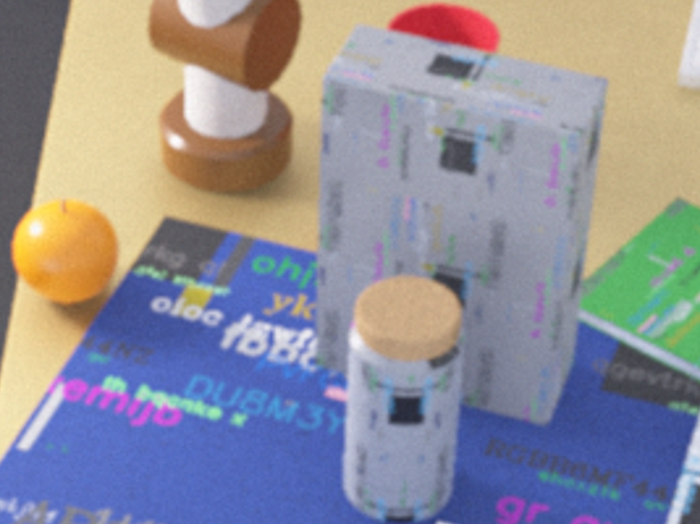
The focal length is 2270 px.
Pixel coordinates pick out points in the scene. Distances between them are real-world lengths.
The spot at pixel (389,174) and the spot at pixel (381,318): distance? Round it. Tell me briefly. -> Roughly 0.1 m.
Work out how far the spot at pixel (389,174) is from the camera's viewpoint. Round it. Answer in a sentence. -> That's 1.3 m.
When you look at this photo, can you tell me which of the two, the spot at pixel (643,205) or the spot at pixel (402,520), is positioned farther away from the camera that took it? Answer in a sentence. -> The spot at pixel (643,205) is the farther one.
